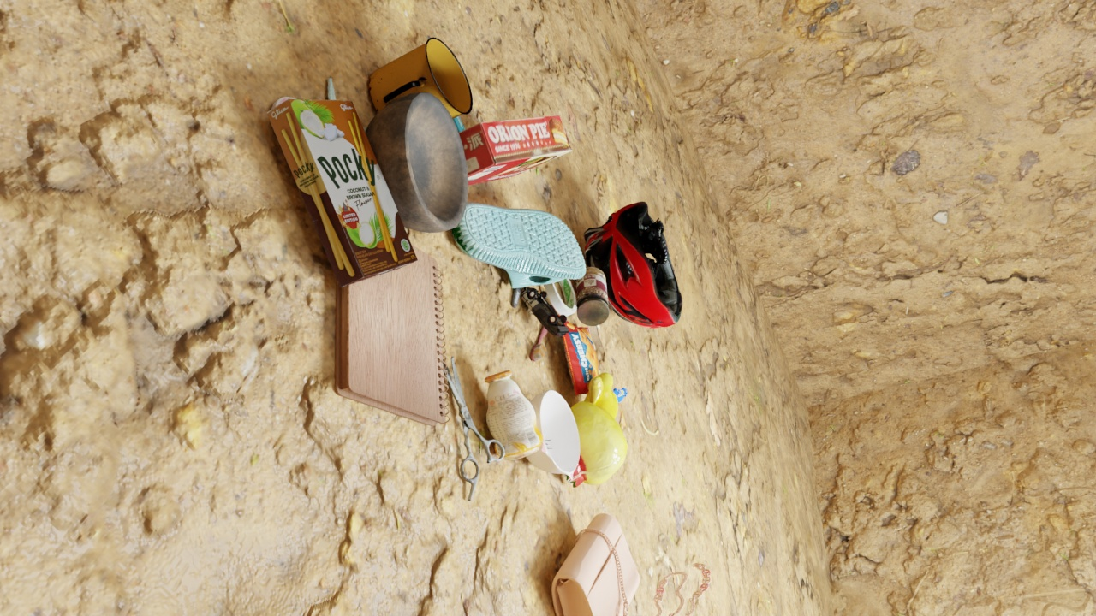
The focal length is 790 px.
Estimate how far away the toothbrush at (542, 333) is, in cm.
123.9
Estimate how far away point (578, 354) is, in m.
1.265
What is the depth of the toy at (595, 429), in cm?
119.5
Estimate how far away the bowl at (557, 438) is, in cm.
107.5
